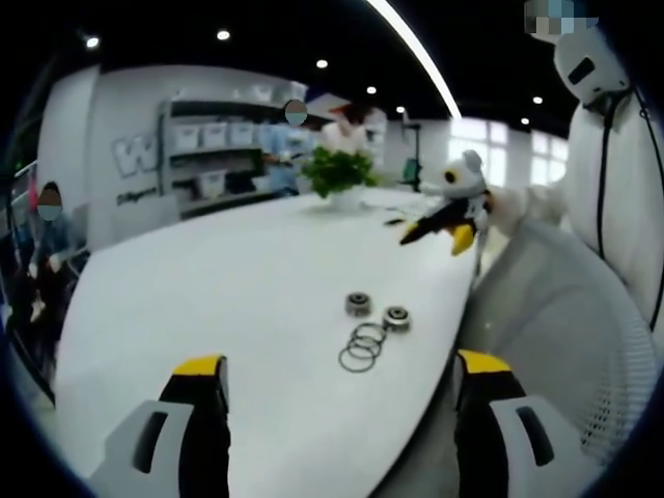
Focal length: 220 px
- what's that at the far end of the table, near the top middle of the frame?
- It's a leafy green plant in a light-colored pot.
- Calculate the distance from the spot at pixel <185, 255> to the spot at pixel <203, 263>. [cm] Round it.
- About 11 cm, straight-line.
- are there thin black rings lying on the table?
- Yes, a few thin black rings are lying on the white tabletop.
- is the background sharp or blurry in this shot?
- It's blurry, with the shelves and people in the back looking soft.
